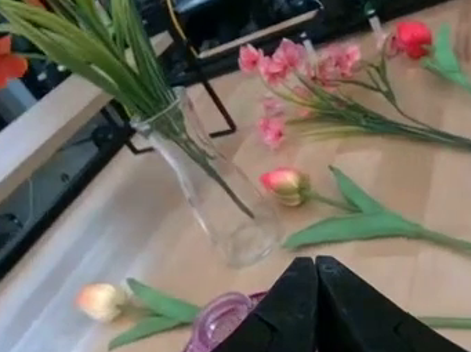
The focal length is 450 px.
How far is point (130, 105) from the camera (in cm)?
29.4
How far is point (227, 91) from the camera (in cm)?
72.4
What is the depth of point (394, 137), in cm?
40.6
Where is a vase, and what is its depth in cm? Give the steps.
Pixel: (235, 214)
Endpoints: (185, 198), (232, 163)
Size in pixels = √((232 - 185)² + (198 - 163)²) = 59 px
True size ≈ 4.5 cm
Distance = focal length · true size / size in pixels = 450 · 4.5 / 59 = 34.3 cm
